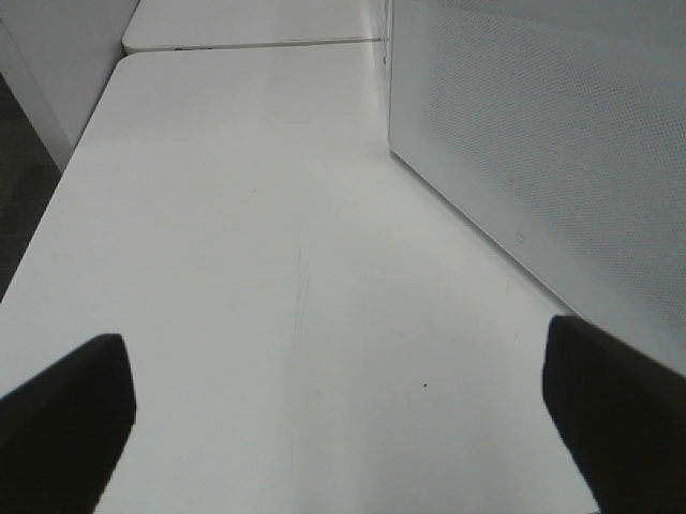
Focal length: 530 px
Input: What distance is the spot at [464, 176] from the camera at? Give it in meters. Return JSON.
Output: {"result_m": 0.451}
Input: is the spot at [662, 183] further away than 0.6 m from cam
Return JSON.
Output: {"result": false}
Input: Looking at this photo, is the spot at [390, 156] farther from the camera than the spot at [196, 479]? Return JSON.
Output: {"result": true}
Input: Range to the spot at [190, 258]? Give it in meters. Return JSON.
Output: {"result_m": 0.472}
